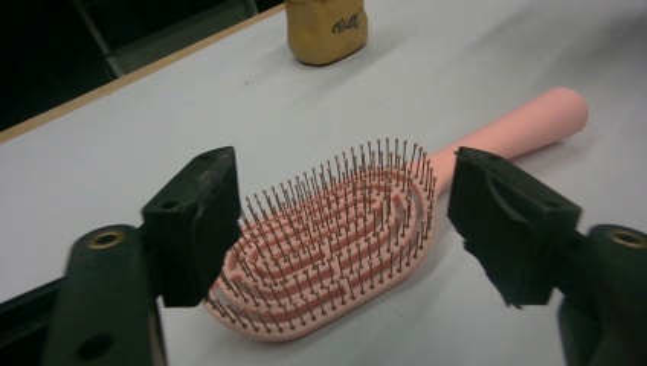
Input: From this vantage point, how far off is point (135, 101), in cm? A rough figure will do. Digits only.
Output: 35
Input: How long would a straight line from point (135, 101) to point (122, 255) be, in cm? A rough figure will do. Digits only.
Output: 34
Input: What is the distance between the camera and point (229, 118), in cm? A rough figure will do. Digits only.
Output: 29
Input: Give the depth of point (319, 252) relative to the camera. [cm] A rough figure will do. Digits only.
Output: 16
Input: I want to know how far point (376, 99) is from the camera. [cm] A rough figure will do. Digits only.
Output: 27
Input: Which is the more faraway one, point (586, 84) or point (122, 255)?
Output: point (586, 84)
